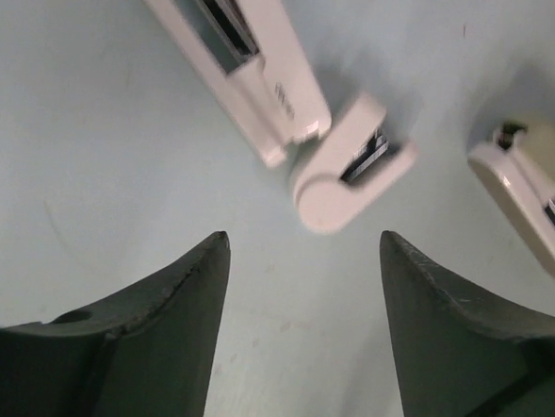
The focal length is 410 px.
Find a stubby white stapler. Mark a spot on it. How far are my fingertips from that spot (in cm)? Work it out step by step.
Where the fingertips would meet: at (304, 239), depth ≈ 14.9 cm
Stubby white stapler: at (215, 4), depth ≈ 16.4 cm
Ahead = object depth - fingertip depth = 16.4 - 14.9 = 1.5 cm
Right of the fingertips ≈ -3.6 cm
Down from the fingertips ≈ -9.4 cm
Distance = √(ahead² + right² + down²) = √(1.5² + (-3.6)² + (-9.4)²) = 10.2 cm
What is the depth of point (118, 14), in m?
0.178
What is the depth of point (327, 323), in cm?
23.6
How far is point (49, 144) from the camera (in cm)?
18.7
